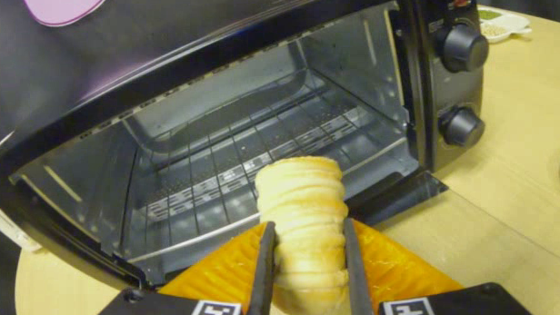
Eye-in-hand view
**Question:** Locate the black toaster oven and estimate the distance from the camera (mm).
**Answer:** (452, 10), 133 mm

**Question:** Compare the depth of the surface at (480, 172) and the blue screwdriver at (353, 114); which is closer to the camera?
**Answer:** blue screwdriver not visible

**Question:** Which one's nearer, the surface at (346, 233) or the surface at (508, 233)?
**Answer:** surface at (346, 233)

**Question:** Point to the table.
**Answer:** (524, 225)

